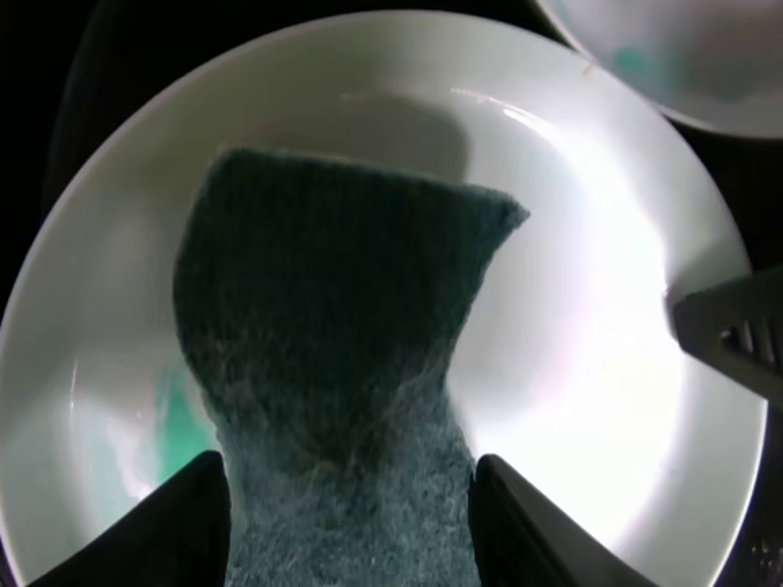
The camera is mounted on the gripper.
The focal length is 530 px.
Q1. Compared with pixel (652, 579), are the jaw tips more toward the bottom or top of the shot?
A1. top

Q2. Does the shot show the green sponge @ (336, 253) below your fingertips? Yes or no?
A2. no

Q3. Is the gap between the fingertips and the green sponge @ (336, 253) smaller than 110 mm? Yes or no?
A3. yes

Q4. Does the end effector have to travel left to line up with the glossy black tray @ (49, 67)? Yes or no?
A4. yes

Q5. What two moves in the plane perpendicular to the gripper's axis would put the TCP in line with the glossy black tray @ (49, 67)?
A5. left: 6.4 cm; up: 6.6 cm

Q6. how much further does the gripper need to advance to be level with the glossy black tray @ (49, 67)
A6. 5.3 cm

